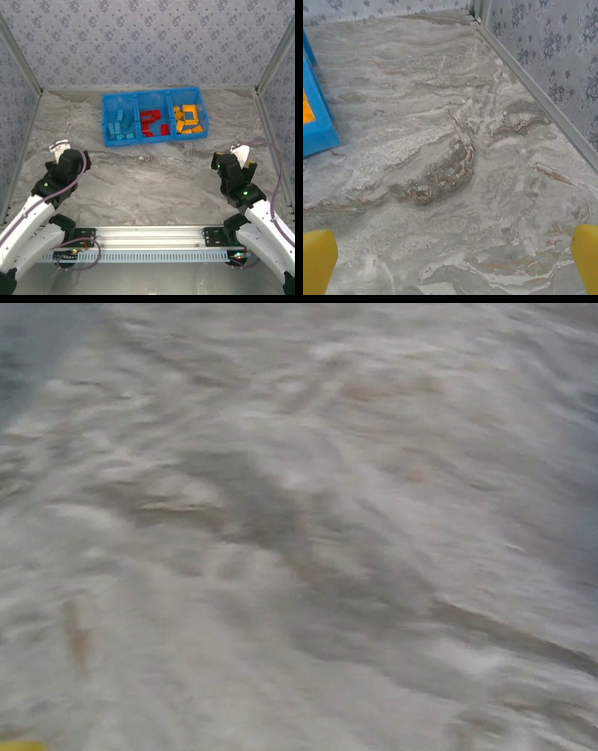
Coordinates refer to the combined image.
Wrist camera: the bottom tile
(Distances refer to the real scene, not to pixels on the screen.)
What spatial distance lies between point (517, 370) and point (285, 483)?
0.555 ft

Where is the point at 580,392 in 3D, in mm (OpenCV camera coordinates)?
(176, -84, 353)

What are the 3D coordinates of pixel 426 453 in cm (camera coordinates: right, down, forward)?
(7.4, -4.2, 33.3)

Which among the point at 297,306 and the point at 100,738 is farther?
the point at 297,306

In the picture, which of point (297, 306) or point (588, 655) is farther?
point (297, 306)

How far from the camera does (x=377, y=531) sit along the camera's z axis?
1.002 feet

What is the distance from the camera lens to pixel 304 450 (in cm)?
33.9

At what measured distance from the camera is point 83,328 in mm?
411

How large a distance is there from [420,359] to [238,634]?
21.7 cm

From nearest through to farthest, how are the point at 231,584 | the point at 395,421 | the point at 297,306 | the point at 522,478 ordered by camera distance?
1. the point at 231,584
2. the point at 522,478
3. the point at 395,421
4. the point at 297,306

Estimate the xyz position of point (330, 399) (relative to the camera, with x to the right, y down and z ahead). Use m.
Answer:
(0.019, -0.079, 0.361)

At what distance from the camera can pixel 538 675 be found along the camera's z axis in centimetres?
25.7

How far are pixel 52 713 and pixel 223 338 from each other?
0.26 metres

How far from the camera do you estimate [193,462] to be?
33.9 centimetres

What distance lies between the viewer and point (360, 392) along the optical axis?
1.189 feet

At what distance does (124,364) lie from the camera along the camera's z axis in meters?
0.39

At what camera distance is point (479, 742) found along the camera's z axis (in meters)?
0.24

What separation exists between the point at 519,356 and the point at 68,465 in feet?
0.95

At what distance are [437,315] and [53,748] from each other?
0.35m

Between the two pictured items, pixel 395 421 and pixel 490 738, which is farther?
pixel 395 421

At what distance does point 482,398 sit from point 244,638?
0.683ft

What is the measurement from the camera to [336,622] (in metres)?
0.28

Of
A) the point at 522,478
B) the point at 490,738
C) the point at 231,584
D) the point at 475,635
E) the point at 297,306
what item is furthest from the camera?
the point at 297,306
